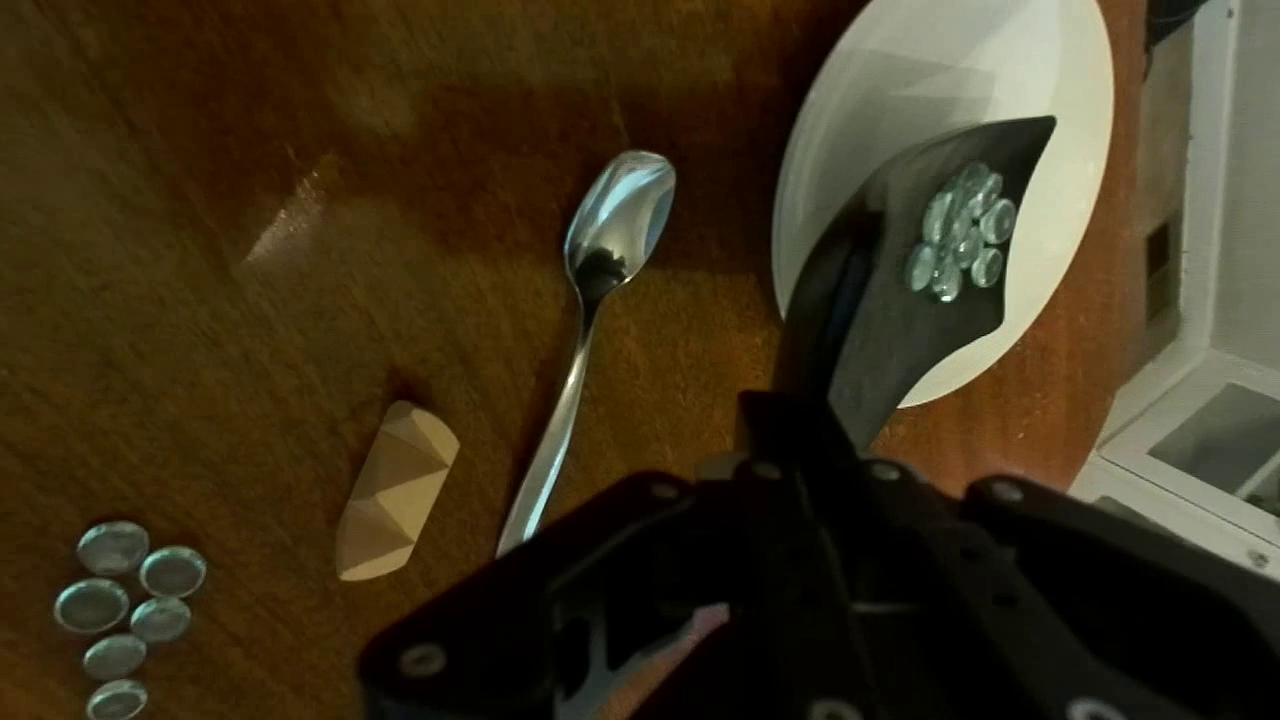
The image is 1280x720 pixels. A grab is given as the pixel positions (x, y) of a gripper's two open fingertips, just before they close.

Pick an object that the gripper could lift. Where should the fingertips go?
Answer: [[337, 465], [447, 486]]

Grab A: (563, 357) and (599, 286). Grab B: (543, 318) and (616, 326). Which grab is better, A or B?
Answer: B

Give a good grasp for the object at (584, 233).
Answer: [[544, 341], [604, 349]]

